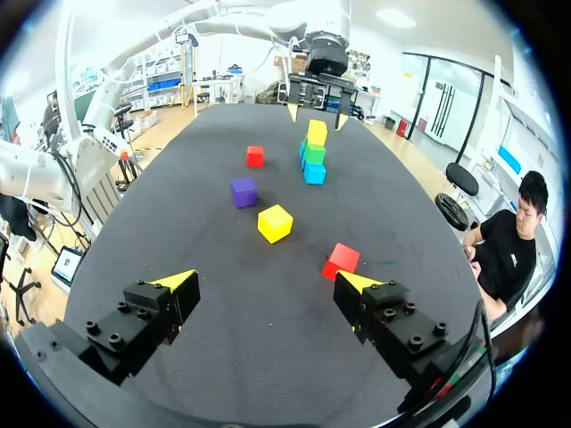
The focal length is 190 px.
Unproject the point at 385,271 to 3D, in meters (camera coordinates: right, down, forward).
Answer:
(0.148, 0.084, 0.208)

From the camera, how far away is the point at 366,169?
39.9 centimetres

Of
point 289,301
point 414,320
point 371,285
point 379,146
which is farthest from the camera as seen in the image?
point 379,146

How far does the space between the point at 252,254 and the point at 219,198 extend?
0.11 metres

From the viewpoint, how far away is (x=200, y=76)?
3.24 metres

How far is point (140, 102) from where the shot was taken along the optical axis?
323.0 cm

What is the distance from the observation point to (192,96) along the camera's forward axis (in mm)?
3531

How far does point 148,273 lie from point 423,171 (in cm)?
332.5

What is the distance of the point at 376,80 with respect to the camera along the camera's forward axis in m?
3.29

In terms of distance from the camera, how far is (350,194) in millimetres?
320

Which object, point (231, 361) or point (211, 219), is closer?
point (231, 361)

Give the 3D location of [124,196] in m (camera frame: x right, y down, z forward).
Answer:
(-0.272, -0.020, 0.264)

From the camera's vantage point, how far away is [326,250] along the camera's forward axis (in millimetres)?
229

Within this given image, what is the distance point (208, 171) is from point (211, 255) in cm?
18.1

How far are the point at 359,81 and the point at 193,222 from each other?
15.867ft

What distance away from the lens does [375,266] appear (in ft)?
0.70

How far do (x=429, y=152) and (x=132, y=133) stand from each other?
18.473ft

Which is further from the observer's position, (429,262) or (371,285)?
(429,262)

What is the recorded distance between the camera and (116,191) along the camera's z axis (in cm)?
50.1

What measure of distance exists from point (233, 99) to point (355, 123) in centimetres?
290.5

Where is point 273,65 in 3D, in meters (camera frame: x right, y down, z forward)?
(-0.011, -3.030, 3.176)

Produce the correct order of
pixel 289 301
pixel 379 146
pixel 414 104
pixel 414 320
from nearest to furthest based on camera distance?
1. pixel 414 320
2. pixel 289 301
3. pixel 379 146
4. pixel 414 104

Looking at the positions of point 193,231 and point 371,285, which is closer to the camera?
point 371,285
